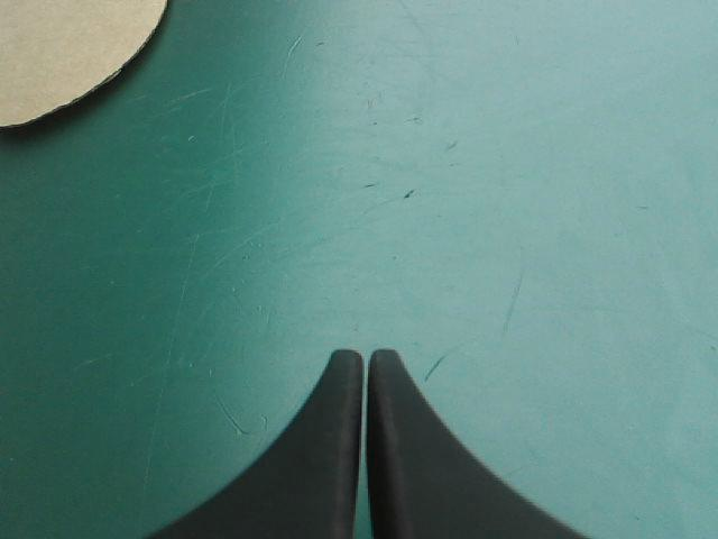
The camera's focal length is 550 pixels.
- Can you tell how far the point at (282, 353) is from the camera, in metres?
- 0.222 metres.
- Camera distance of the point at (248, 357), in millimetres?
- 222 millimetres.
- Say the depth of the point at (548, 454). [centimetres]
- 20.4 centimetres.
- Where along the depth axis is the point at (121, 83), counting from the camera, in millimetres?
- 277 millimetres.
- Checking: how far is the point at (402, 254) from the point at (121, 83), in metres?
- 0.165 metres.
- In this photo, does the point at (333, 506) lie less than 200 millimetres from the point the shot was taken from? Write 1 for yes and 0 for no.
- 1
